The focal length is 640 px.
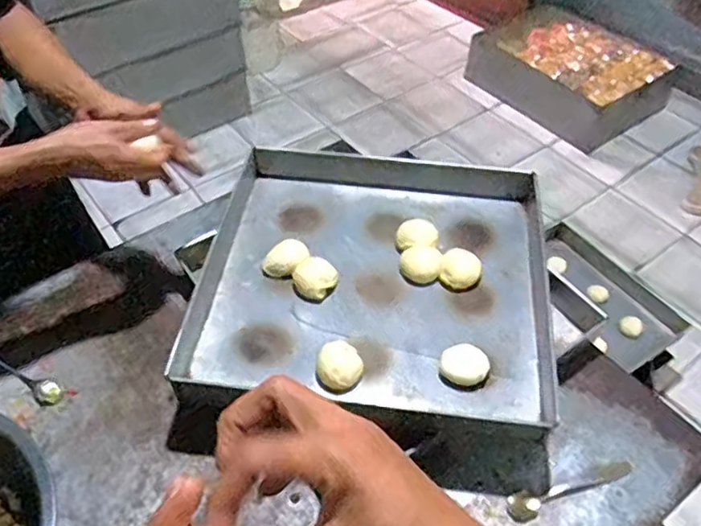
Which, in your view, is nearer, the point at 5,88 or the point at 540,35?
the point at 5,88

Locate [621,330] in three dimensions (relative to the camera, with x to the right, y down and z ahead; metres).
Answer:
(0.686, 0.170, 1.618)

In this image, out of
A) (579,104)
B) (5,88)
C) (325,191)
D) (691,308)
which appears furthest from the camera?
(579,104)

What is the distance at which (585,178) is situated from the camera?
2.330 m

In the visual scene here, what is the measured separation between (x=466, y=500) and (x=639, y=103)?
2143mm

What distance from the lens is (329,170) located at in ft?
3.469

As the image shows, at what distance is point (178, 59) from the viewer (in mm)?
2222

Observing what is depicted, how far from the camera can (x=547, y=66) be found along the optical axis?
2.501 m

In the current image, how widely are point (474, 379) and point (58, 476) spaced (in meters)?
0.526

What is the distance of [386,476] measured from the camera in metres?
0.298

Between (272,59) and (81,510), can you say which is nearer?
(81,510)

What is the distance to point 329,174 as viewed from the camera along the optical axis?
41.66 inches

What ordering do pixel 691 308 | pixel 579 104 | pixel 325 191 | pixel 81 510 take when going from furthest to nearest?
pixel 579 104 → pixel 691 308 → pixel 325 191 → pixel 81 510

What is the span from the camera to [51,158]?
29.18 inches

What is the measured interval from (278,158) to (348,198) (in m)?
0.133

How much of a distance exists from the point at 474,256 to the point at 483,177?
0.172m

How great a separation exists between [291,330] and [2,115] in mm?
487

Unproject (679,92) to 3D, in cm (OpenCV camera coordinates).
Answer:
(123.9, -64.3, 240.2)

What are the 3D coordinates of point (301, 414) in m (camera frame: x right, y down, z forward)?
(-0.025, 0.077, 0.324)

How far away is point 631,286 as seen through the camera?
5.509 ft

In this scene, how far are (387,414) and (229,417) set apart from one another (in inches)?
16.82

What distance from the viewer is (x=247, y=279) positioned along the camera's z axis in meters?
0.915

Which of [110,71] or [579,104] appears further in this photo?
[579,104]
